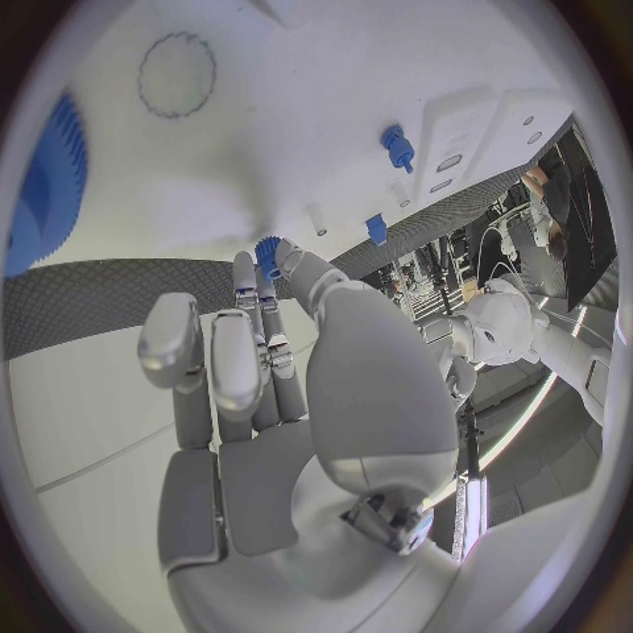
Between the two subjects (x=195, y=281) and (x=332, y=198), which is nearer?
(x=332, y=198)

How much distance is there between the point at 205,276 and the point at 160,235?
85 mm

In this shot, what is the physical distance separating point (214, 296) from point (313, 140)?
0.632ft

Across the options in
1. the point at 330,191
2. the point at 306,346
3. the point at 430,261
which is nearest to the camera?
the point at 330,191

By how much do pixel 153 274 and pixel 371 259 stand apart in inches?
15.46

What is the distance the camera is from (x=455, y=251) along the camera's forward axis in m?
3.143

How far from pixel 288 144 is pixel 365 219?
0.435 ft

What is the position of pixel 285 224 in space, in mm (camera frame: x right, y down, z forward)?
(-20, -57, 130)

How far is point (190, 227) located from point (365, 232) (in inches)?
7.70

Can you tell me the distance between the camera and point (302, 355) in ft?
4.099

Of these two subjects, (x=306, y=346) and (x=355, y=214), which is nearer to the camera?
(x=355, y=214)

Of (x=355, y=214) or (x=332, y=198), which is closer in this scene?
(x=332, y=198)

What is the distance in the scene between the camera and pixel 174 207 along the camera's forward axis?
6.6cm

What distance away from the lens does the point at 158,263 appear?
0.102 metres

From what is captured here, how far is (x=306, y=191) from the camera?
0.338ft

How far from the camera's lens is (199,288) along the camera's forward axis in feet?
0.565

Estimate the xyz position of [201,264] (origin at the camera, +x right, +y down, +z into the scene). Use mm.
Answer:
(-96, -37, 138)

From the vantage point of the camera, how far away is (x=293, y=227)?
139mm

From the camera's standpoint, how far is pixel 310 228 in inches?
5.97

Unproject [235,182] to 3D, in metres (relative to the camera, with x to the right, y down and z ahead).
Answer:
(-0.037, -0.052, 0.073)

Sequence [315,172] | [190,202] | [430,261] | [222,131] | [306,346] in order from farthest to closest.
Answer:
[306,346] → [430,261] → [315,172] → [190,202] → [222,131]

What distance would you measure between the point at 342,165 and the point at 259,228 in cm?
6.6

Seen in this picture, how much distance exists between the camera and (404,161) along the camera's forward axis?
0.076 metres
